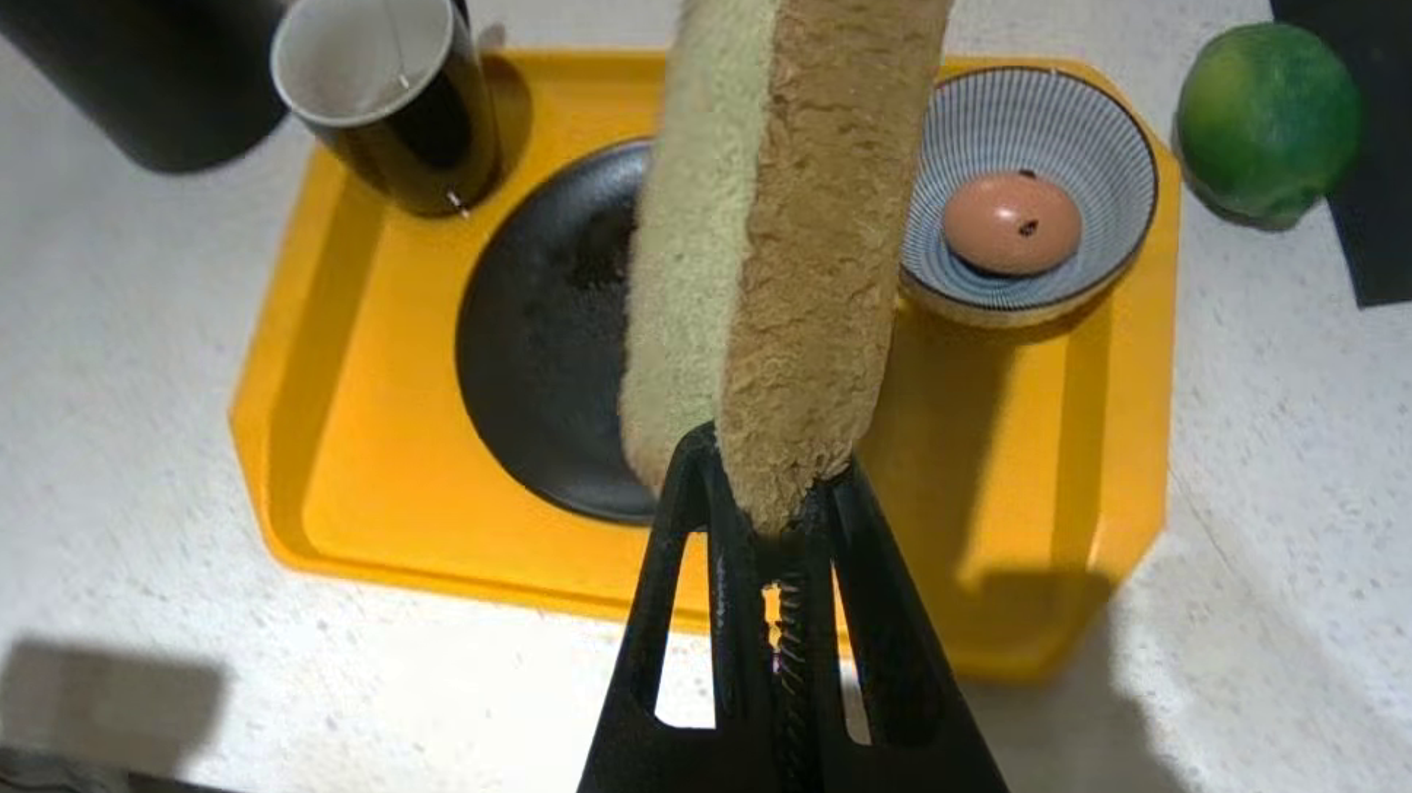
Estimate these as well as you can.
The egg: how wide? Tell me briefly.
Answer:
Around 5.8 cm across.
